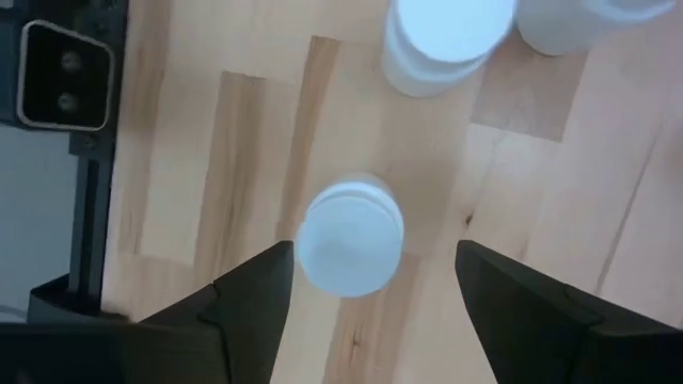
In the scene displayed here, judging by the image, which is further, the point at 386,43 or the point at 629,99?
the point at 629,99

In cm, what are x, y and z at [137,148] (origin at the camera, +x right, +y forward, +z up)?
(-11.4, 19.0, 2.5)

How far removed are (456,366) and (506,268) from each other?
0.459 ft

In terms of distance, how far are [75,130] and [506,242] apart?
0.22 meters

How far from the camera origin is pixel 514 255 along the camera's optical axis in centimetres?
18.2

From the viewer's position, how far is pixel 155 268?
7.92 inches

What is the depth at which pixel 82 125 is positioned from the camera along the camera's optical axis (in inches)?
6.52

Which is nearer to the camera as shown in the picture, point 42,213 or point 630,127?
point 630,127

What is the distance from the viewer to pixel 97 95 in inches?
6.68

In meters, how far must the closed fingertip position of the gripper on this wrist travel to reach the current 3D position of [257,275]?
0.04

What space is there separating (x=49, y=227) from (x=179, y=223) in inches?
3.22

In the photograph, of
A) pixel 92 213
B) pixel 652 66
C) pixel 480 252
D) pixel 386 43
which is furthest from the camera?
pixel 92 213

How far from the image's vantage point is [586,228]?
17.7cm

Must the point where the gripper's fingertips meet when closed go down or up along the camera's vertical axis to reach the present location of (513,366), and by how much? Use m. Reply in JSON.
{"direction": "down", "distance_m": 0.020}

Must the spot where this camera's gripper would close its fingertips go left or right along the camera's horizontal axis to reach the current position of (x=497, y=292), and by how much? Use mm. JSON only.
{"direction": "right", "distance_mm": 26}

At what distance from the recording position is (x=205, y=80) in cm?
18.1

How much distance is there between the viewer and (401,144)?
17.8 cm

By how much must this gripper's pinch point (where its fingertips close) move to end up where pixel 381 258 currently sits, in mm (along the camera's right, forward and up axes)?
(2, 8, -3)

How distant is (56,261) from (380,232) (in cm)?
20.8

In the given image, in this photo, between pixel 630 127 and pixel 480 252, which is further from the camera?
pixel 630 127

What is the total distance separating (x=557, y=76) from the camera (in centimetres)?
16.7

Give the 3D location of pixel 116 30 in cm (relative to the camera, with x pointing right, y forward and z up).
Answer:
(-11.7, 17.7, 8.5)

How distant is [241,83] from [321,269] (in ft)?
0.37

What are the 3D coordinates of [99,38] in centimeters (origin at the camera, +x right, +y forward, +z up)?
(-12.1, 17.1, 7.8)

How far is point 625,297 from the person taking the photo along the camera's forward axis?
0.18 m

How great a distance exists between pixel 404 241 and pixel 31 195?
21.8cm

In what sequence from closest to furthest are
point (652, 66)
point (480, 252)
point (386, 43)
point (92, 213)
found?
point (480, 252) < point (386, 43) < point (652, 66) < point (92, 213)
